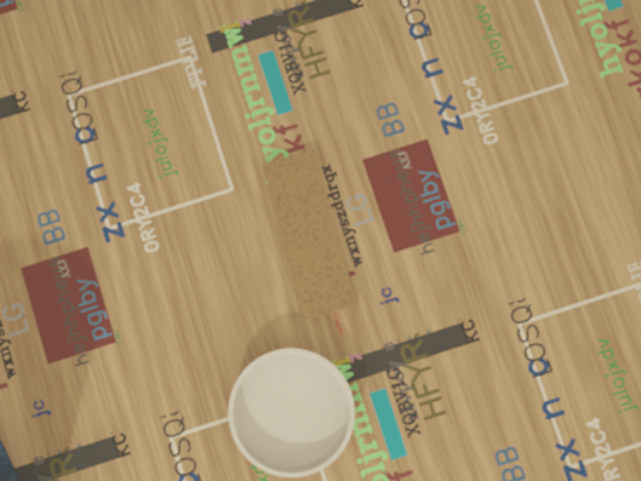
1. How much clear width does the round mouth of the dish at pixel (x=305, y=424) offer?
around 2.3 inches
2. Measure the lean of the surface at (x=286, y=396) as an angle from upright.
around 90°
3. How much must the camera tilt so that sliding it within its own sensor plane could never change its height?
around 7°
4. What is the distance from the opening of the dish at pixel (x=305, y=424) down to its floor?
around 0.3 inches
